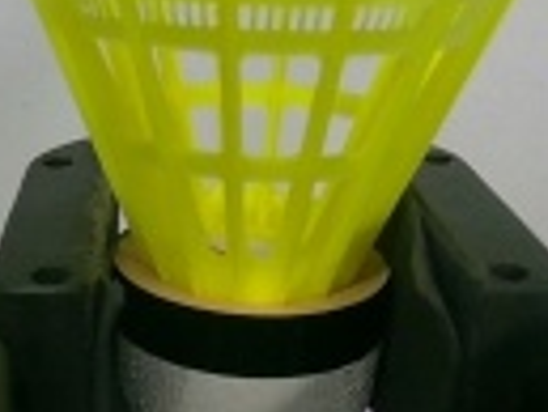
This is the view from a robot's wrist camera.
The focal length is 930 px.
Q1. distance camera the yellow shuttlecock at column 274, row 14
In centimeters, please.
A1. 6.9

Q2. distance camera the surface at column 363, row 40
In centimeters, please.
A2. 7.2

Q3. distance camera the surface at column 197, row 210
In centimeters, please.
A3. 8.2

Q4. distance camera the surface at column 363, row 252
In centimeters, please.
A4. 9.2

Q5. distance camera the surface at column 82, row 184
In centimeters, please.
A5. 10.3

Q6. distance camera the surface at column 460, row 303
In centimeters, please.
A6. 8.4

